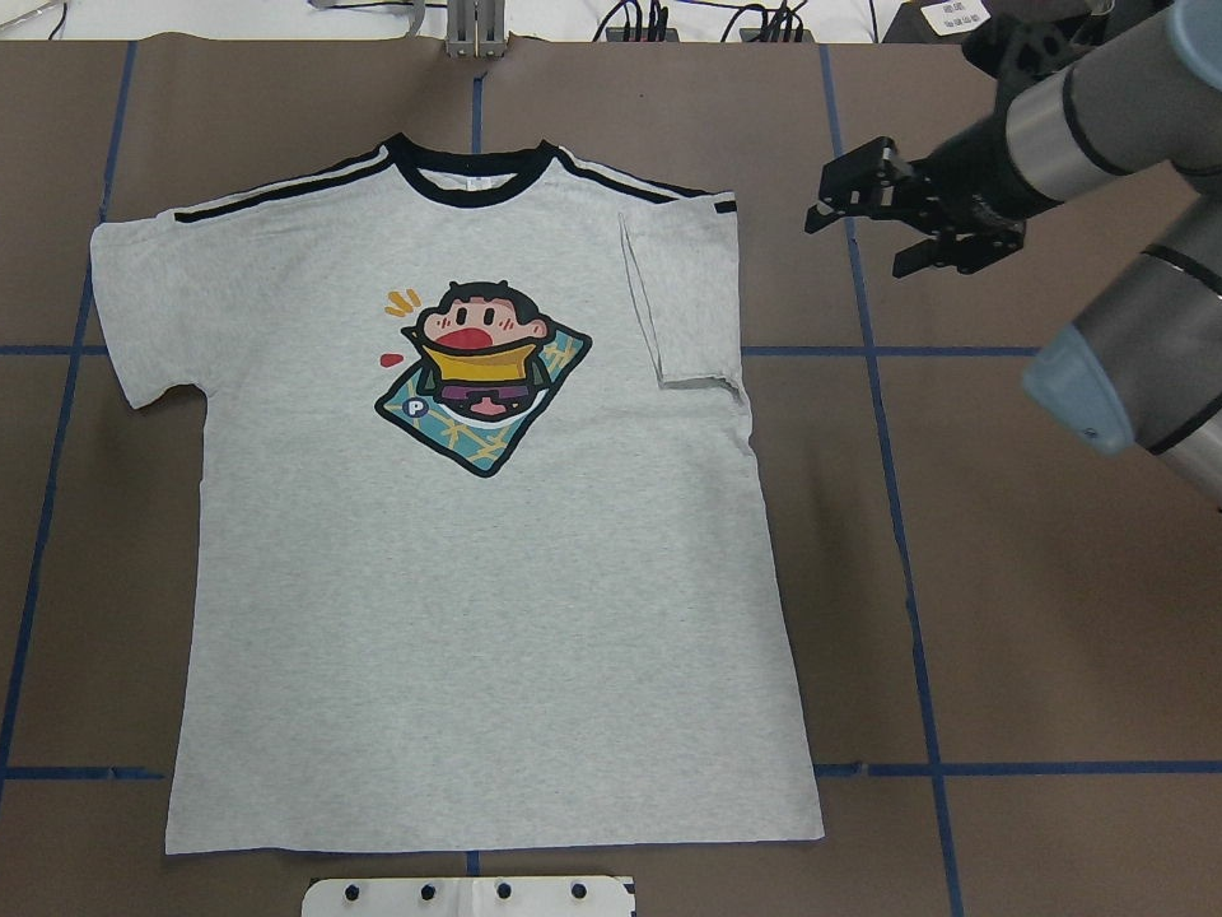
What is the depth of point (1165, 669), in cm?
79.4
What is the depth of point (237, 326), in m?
0.899
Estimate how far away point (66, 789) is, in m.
0.749
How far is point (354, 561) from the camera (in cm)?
82.0
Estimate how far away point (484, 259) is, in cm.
93.5
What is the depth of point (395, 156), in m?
0.973
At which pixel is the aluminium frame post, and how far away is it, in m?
(475, 28), 0.991 m
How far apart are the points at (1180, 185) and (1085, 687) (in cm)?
58.4
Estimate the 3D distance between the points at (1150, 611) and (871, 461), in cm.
27.8
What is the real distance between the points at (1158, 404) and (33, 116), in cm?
107.6
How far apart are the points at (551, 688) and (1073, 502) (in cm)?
53.3
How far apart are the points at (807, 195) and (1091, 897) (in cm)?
70.8
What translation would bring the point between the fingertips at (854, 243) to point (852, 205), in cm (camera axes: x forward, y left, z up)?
-6.6, 2.9, 1.3
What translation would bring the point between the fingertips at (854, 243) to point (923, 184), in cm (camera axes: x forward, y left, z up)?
-11.1, -0.4, 1.5
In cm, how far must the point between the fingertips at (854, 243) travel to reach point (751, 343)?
18.2
